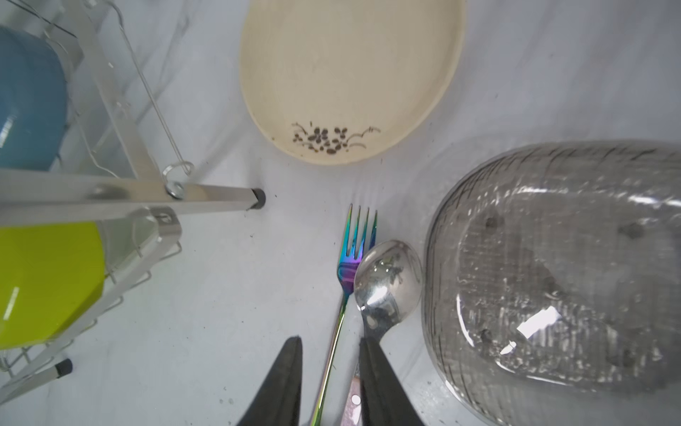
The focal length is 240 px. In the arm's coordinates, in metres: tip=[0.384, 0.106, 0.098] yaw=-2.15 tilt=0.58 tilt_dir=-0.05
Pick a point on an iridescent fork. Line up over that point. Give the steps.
Iridescent fork: pixel (351, 253)
Where the gripper would land: (364, 301)
Gap right in the image: about -0.014 m
Gap up in the image: about 0.025 m
Image right, in the arm's axes = (cos(yaw), sin(yaw)) = (cos(-2.15), sin(-2.15)) = (-0.547, -0.837)
Image up, in the arm's axes = (-sin(yaw), cos(yaw)) = (0.837, -0.547)
Move = gap right * image right + gap up * image up = -0.014 * (-0.547, -0.837) + 0.025 * (0.837, -0.547) = (0.029, -0.002) m
New position = tip + move = (0.384, 0.106) + (0.029, -0.002) = (0.413, 0.104) m
Distance to move = sqrt(0.029^2 + (-0.002)^2) = 0.029 m
Lined up already (within 0.02 m)? 0.029 >= 0.02, so no
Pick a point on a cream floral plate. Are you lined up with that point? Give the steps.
Cream floral plate: pixel (348, 67)
Where the gripper would land: (364, 301)
Gap right in the image: about -0.016 m
Gap up in the image: about 0.154 m
Image right, in the arm's axes = (cos(yaw), sin(yaw)) = (cos(-2.15), sin(-2.15)) = (-0.547, -0.837)
Image up, in the arm's axes = (-sin(yaw), cos(yaw)) = (0.837, -0.547)
Move = gap right * image right + gap up * image up = -0.016 * (-0.547, -0.837) + 0.154 * (0.837, -0.547) = (0.138, -0.071) m
New position = tip + move = (0.384, 0.106) + (0.138, -0.071) = (0.522, 0.035) m
Distance to move = sqrt(0.138^2 + (-0.071)^2) = 0.155 m
Lined up (within 0.02 m)? 0.155 >= 0.02, so no
